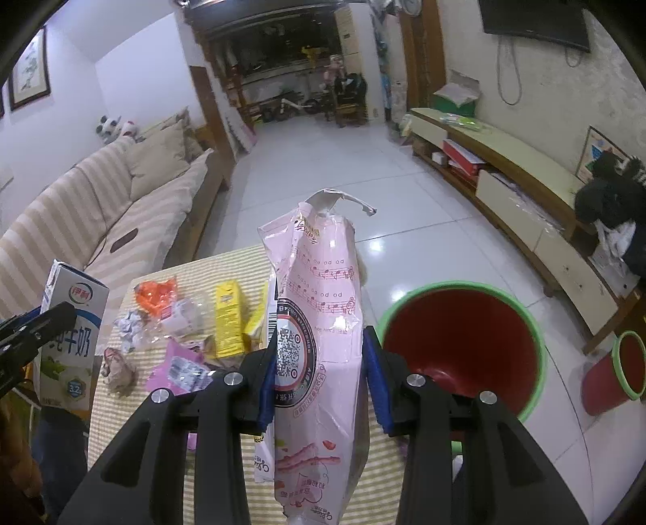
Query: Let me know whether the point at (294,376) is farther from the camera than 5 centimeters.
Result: Yes
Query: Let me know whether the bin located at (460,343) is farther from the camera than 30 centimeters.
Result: Yes
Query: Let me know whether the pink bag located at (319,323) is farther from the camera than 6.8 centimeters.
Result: Yes
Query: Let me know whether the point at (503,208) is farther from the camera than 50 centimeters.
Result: Yes
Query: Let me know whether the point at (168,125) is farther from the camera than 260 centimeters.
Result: No
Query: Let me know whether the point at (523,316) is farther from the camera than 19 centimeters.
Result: Yes
